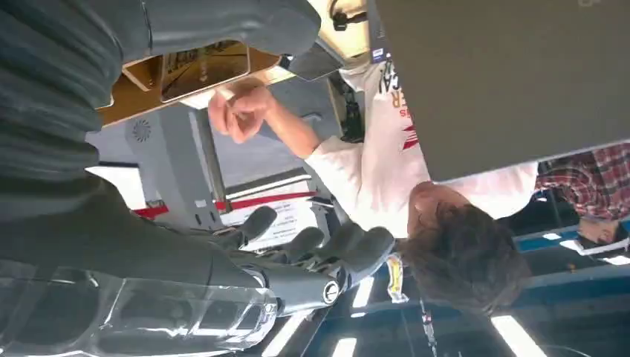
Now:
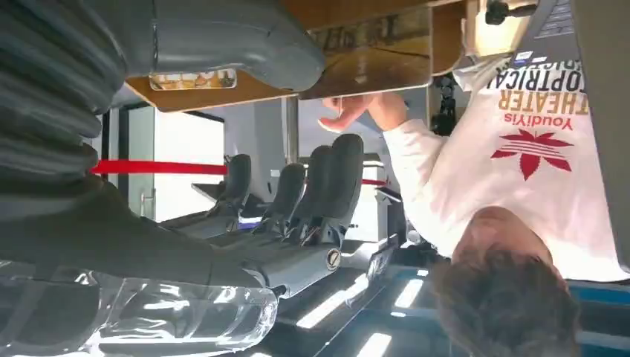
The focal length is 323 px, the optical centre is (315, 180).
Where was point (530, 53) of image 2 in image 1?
[381, 50]
